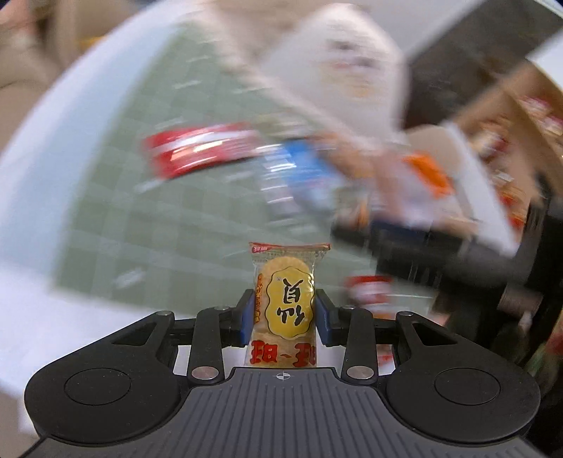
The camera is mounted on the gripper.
- What distance is there between the point at column 271, row 308 and the point at column 411, row 170?
A) 516 mm
B) 276 mm
C) 964 mm
D) 1801 mm
- A
- Are the camera and the point at column 279, row 374 separated by more than 90 mm?
A) No
B) Yes
- A
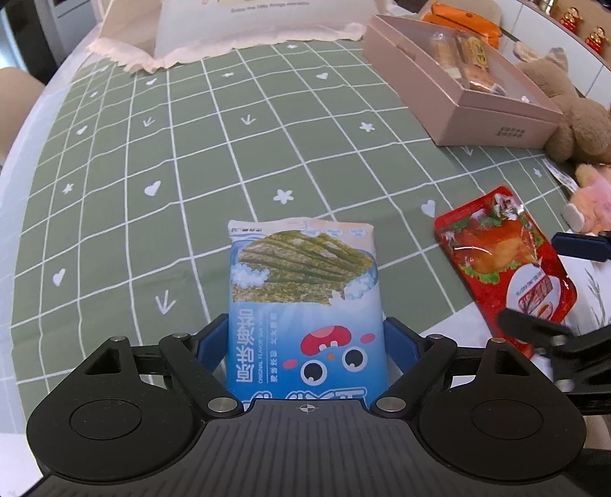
- What distance is there between the point at column 343, row 29 and the point at column 349, row 302?
A) 869 mm
B) 608 mm
C) 425 mm
- C
- Are the camera and the point at column 303, row 333 separated by more than 200 mm?
A) No
B) Yes
- A
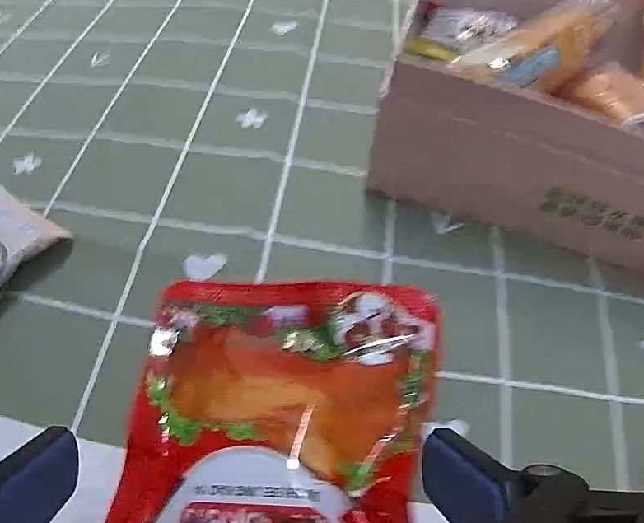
- What distance is there between the point at column 6, row 363 and the point at column 475, row 172?
A) 348 mm
B) 110 mm
C) 196 mm
- C
- Are the camera and the point at column 475, row 172 separated by more than 170 mm?
A) No
B) Yes
- B
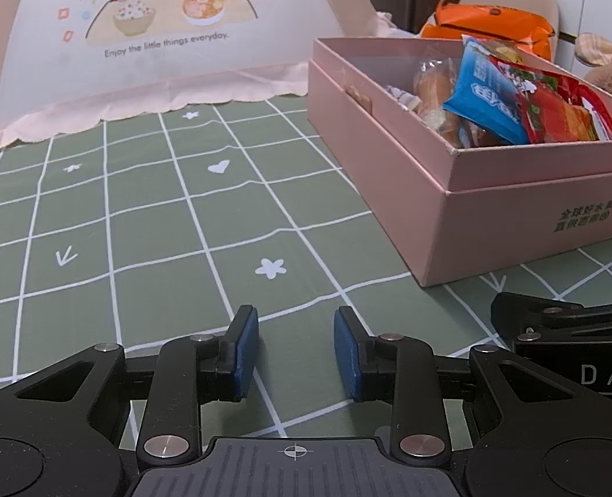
- What distance is there between the point at column 582, row 300 and the point at column 169, row 302?
A) 89 mm
B) 41 mm
C) 195 mm
- C
- Are the camera and the point at column 169, row 302 separated by more than 300 mm?
A) No
B) Yes
- A
